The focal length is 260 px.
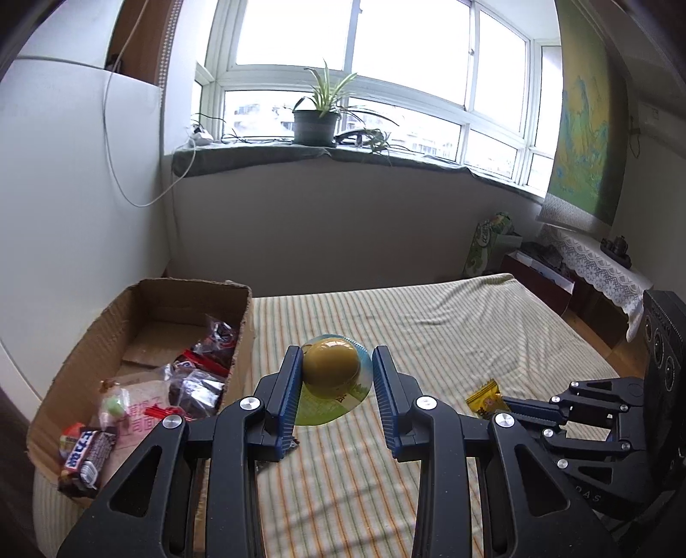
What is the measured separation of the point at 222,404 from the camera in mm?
155

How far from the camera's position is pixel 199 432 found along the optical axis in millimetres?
66

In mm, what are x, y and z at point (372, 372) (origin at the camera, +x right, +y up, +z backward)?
(16, -41, -118)

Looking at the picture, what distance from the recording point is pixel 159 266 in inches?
24.13

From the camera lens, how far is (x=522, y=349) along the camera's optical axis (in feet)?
1.042

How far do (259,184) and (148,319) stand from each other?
50.1 centimetres

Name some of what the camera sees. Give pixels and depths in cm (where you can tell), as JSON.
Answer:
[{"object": "yellow-domed jelly cup", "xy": [331, 368], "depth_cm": 10.9}, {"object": "dark chocolate bar", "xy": [88, 462]}]

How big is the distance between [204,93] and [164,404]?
1.434 m

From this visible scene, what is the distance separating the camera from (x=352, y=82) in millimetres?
1163

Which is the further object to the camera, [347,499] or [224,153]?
[224,153]

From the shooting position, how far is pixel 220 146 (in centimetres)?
61.8

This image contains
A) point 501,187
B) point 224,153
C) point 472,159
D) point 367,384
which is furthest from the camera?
point 472,159

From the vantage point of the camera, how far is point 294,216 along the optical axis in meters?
0.740

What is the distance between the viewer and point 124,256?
0.408 meters

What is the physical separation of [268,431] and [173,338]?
0.870 ft

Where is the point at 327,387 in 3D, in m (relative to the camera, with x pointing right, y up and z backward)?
(-0.005, -0.045, -0.109)

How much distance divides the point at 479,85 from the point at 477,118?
0.277 metres

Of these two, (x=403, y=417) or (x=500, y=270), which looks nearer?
(x=403, y=417)
